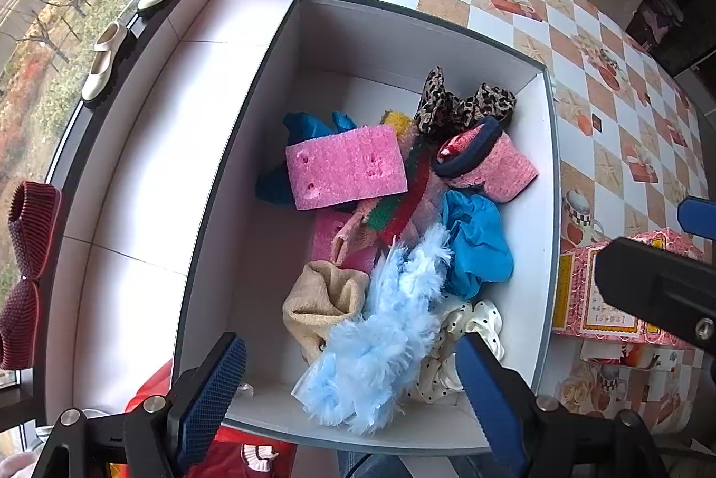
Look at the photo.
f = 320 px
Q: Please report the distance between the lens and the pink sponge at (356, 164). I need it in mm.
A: 187 mm
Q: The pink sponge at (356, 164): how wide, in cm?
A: 4.1 cm
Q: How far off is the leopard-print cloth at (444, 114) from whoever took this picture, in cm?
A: 22.0 cm
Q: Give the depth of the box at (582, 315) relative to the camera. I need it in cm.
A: 20.4 cm
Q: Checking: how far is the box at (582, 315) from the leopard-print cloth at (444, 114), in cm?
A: 19.0 cm
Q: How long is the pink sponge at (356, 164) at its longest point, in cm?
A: 6.9 cm
